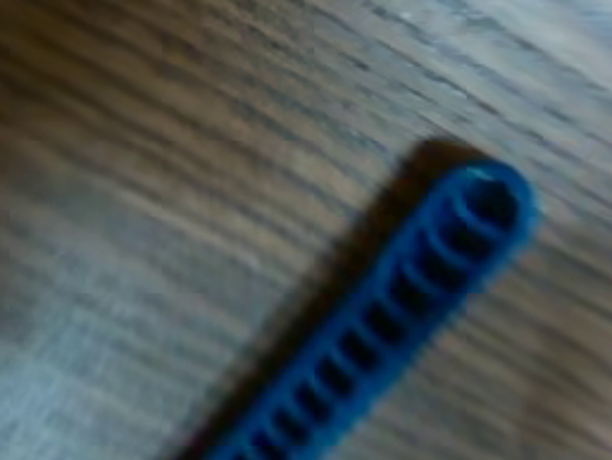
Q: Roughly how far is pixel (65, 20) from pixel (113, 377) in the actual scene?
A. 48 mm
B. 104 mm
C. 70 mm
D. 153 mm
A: A. 48 mm
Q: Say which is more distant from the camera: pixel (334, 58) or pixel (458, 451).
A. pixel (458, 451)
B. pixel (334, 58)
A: A. pixel (458, 451)
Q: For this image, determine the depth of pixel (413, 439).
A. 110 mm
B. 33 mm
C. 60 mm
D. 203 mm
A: A. 110 mm
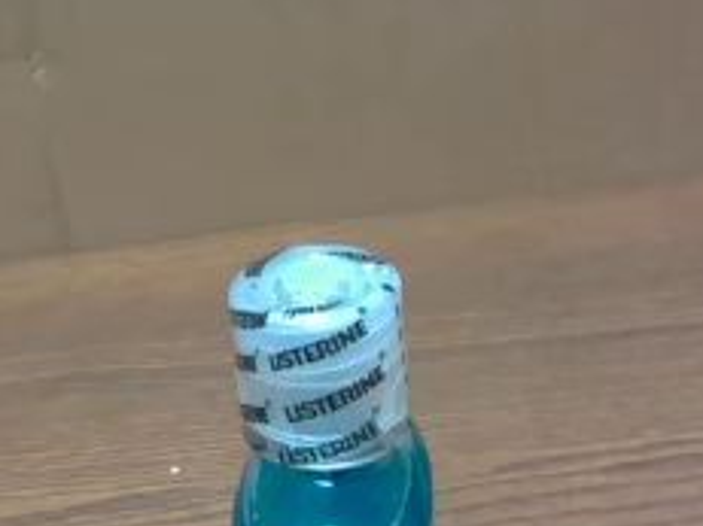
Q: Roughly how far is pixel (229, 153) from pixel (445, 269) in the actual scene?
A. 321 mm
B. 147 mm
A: B. 147 mm
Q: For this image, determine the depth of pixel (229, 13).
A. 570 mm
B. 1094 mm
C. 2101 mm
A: A. 570 mm
